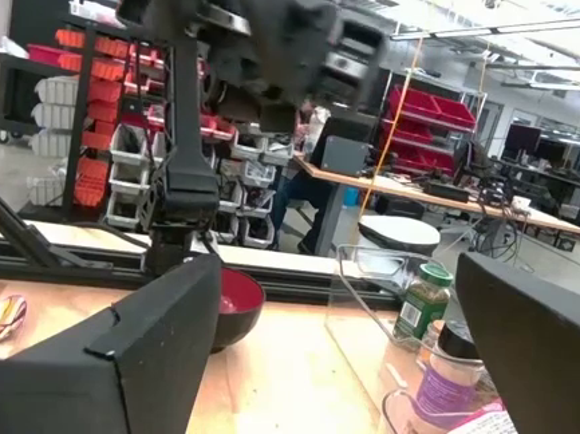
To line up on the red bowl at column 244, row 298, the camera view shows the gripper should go down.
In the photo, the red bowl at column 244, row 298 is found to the left of the gripper.
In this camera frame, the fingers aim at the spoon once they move down.
